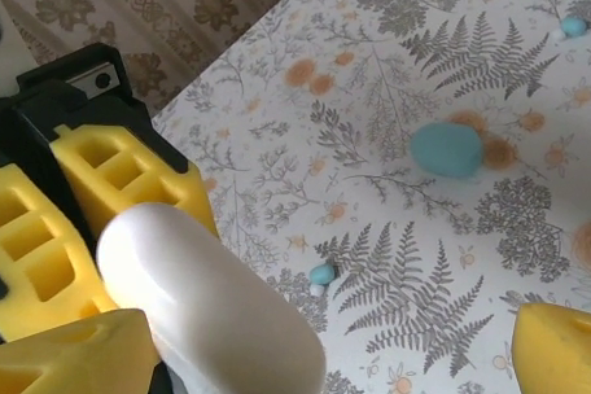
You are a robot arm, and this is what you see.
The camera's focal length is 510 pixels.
Does aligning the hand with the tiny earbuds at [572, 26] involve moving right? Write 1 for yes and 0 for no.
1
